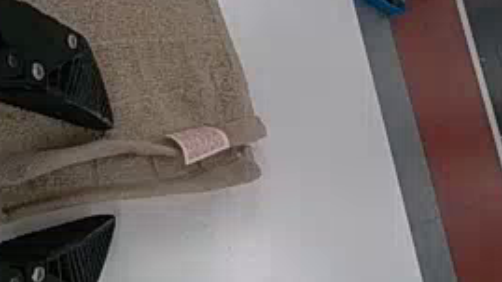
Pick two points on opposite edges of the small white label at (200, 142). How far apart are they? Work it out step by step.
Actual span ~ 1.9 cm
Edges: (195, 128), (206, 158)
Span in the image = sqrt((206 - 195)**2 + (158 - 128)**2) = 32 px
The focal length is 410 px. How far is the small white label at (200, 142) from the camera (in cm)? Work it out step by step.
Depth = focal length * actual span / span in the image = 410 * 1.9 / 32 = 24.3 cm
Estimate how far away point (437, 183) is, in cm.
193.7
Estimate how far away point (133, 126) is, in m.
0.223
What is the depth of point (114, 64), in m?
0.222
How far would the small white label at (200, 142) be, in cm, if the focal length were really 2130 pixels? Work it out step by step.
Depth = focal length * actual span / span in the image = 2130 * 1.9 / 32 = 126.5 cm
